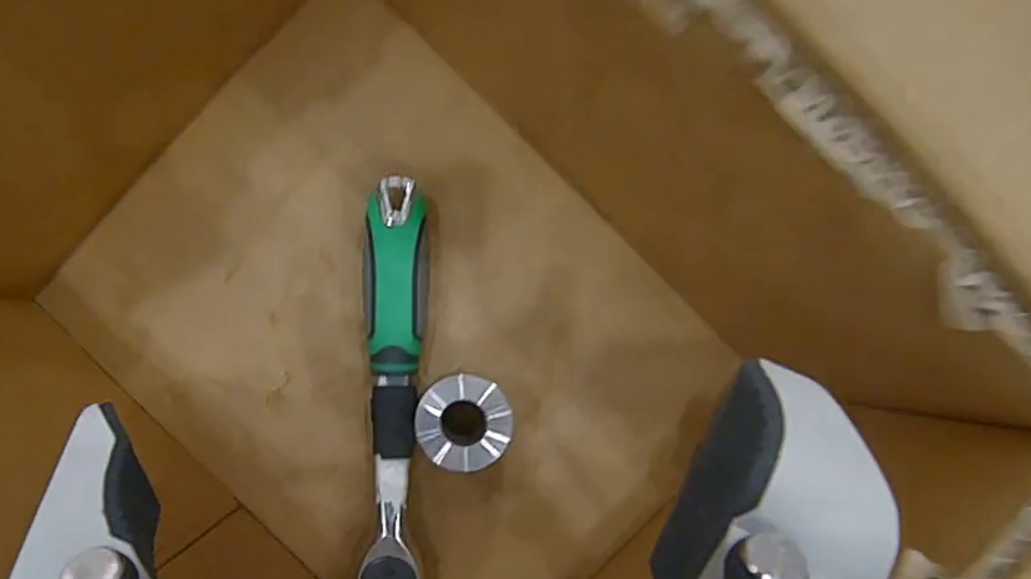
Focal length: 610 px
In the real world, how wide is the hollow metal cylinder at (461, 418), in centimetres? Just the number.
4
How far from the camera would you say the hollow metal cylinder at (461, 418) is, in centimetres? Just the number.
25
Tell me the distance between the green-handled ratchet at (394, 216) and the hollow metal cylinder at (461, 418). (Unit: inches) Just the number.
4
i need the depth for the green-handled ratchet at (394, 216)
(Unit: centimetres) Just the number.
27
